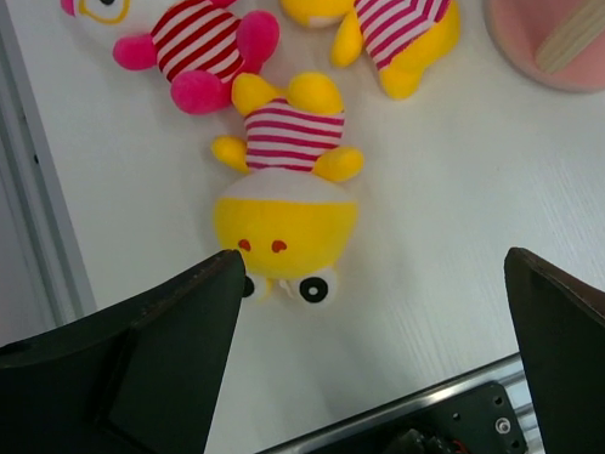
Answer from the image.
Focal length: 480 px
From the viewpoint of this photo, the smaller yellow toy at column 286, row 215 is 36 cm away.
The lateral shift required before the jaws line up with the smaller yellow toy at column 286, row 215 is 7 cm left.
